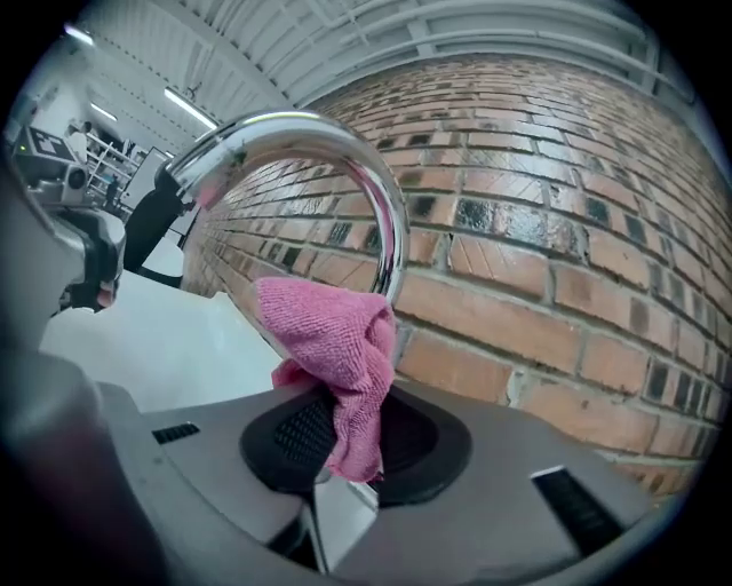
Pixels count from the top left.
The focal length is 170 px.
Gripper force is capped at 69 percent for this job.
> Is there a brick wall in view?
Yes, a brick wall is in view.
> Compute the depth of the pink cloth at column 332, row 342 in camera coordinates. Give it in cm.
7.1
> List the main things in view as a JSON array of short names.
["pink cloth", "chrome faucet", "brick wall", "white surface", "ceiling", "ceiling lights", "gripper"]
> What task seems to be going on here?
Wiping a faucet with a cloth
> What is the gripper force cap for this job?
69 percent
